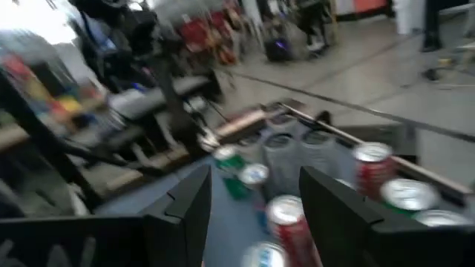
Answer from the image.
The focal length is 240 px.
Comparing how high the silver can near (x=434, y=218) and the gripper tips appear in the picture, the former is lower.
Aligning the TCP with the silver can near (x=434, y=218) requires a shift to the right.
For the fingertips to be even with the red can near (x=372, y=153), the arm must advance 25.7cm.
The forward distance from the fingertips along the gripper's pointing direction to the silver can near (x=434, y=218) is 10.9cm.
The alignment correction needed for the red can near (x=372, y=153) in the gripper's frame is 20.1cm to the right and 10.8cm down.
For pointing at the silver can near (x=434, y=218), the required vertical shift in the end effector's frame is down.
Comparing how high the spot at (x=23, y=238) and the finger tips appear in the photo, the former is lower.
